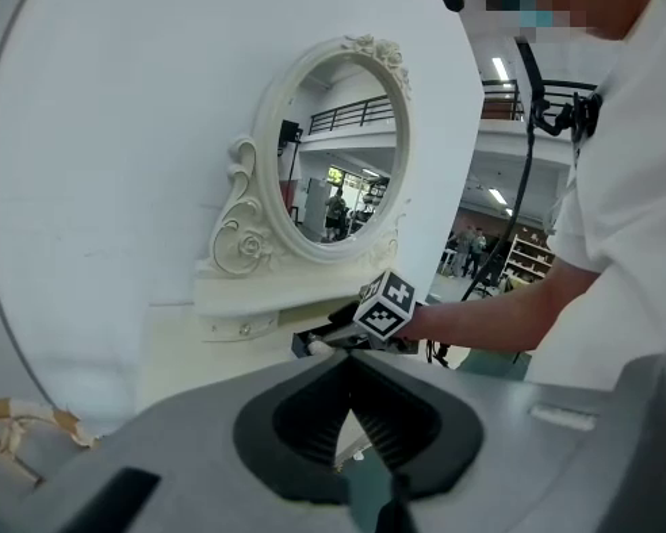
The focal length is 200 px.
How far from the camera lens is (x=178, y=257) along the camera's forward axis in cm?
42.7

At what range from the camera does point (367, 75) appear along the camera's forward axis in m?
0.508

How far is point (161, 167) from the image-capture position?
336 mm

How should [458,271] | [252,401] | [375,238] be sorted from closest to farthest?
1. [252,401]
2. [375,238]
3. [458,271]

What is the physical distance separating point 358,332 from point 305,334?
6.54 inches

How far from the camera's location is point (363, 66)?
474mm

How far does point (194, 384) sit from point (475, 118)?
181.0 cm

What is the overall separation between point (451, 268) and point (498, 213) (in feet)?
6.441

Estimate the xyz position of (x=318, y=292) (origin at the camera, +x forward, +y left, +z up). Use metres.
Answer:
(0.599, 0.042, -0.078)

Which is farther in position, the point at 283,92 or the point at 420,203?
the point at 420,203

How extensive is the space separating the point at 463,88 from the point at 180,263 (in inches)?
60.21

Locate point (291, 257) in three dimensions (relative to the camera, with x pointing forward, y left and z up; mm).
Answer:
(586, 120, 25)

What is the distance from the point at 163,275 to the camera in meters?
0.424

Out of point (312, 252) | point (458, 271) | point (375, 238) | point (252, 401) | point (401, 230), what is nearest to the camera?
point (252, 401)

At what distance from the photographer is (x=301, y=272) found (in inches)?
24.61

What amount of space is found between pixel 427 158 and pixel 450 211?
20.14 inches

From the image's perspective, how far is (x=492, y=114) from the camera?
218.1 centimetres

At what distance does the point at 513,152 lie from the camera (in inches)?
77.86

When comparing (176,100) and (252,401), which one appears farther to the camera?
(176,100)

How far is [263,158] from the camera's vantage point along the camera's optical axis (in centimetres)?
40.2

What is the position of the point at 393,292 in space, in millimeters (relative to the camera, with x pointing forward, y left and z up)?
(299, -90, -40)

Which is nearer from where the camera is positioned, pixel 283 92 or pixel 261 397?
pixel 261 397

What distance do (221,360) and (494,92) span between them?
439.1 centimetres
